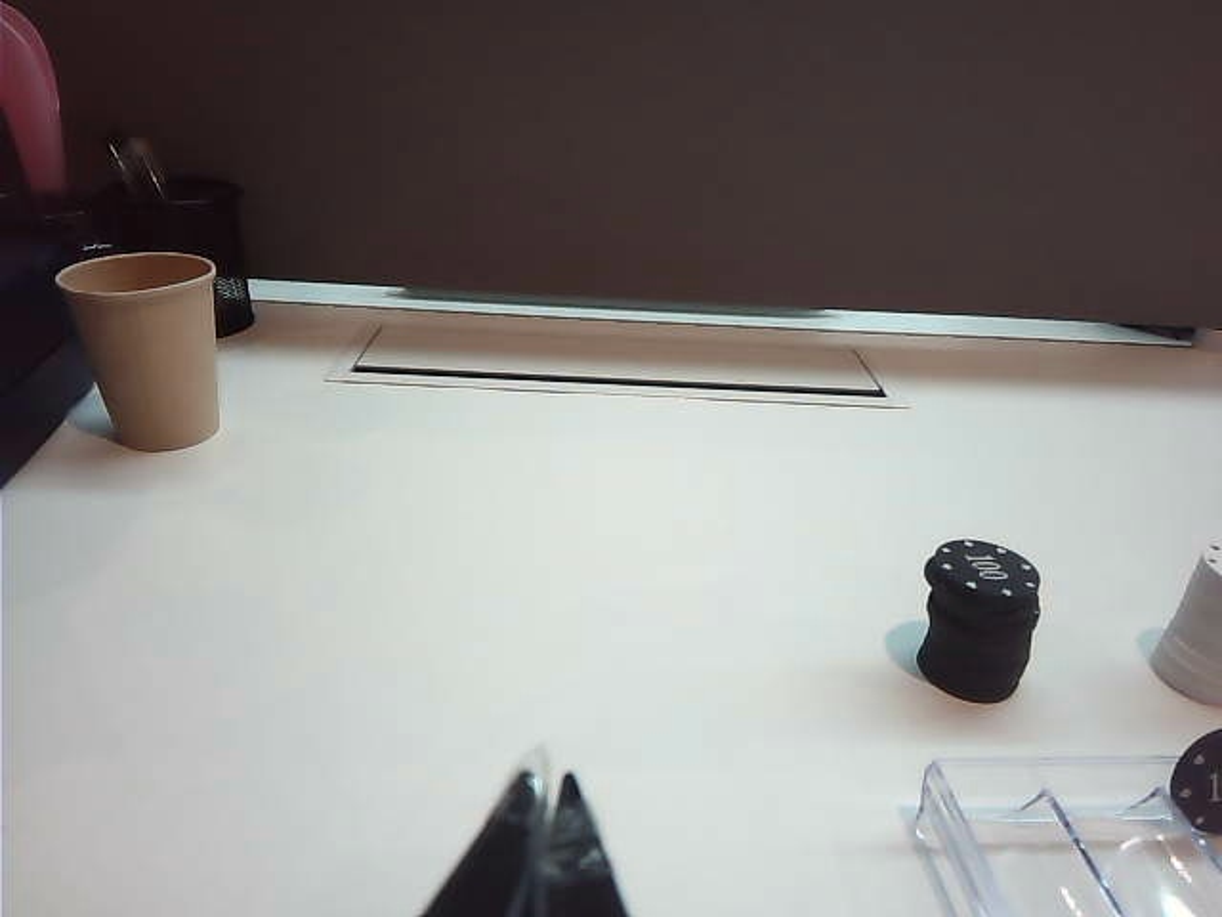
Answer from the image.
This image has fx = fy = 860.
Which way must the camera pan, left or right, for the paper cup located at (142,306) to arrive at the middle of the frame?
left
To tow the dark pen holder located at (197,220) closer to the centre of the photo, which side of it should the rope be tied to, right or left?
right
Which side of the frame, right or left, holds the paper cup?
left
